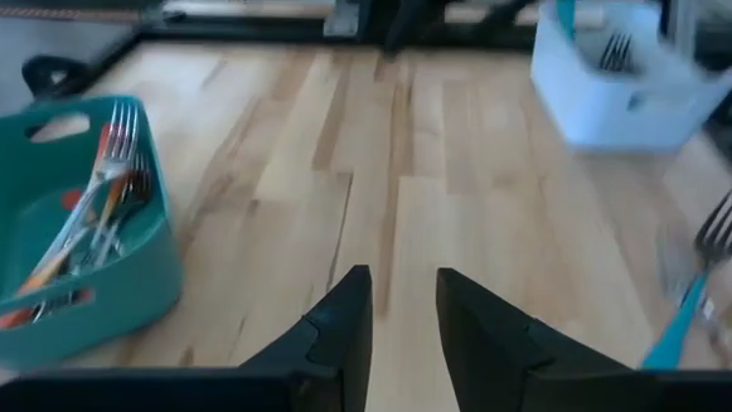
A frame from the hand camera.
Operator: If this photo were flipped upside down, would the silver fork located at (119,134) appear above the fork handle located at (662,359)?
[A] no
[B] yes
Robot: [A] no
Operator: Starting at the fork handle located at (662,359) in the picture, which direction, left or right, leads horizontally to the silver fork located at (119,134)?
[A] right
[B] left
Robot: [B] left
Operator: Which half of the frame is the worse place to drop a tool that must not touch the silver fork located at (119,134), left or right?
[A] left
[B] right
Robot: [A] left
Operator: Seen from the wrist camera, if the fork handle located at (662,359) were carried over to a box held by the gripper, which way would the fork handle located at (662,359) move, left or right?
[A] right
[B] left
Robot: [B] left
